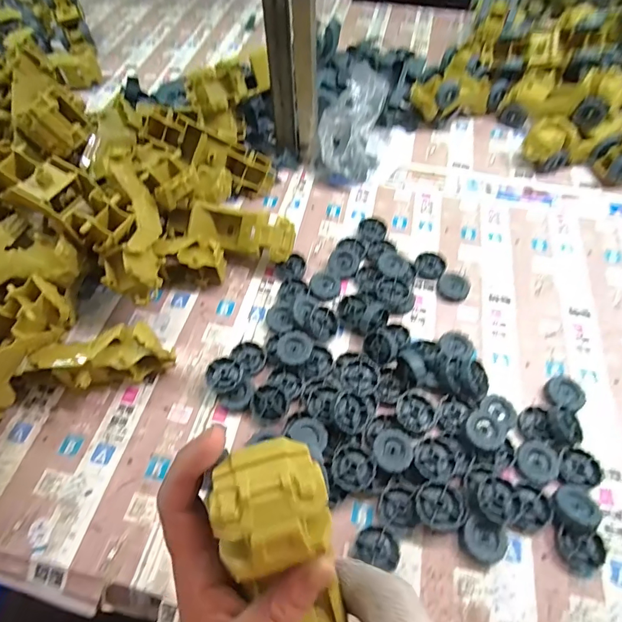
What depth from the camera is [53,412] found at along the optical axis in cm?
44.1

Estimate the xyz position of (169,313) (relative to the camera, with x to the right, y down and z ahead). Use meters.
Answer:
(-0.172, 0.003, 0.503)

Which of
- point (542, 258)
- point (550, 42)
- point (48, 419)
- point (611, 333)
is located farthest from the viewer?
point (550, 42)

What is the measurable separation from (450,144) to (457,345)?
0.384 meters

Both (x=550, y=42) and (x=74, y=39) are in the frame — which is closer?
(x=550, y=42)

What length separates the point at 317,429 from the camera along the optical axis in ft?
1.308

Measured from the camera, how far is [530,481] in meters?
0.386

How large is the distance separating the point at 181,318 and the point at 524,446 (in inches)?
15.63

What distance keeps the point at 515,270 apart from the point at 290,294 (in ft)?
0.963

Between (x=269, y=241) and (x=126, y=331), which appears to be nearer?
(x=126, y=331)

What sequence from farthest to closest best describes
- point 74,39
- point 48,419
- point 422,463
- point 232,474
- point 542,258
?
point 74,39
point 542,258
point 48,419
point 422,463
point 232,474

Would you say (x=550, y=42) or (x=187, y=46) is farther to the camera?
(x=187, y=46)

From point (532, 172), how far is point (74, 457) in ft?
2.360

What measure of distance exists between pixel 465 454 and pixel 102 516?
0.346 meters

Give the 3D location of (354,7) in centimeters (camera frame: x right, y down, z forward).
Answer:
(10.0, -69.3, 94.8)

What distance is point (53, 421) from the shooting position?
0.436 m

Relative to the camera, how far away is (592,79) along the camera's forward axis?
0.603m

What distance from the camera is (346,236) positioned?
1.854ft

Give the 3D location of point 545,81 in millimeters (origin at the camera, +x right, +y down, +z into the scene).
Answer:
(386, -378, 683)

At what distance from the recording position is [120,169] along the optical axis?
1.488 ft

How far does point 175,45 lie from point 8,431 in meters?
0.838

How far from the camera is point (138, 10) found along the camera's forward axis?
1010 millimetres

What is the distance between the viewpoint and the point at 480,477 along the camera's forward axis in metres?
0.388
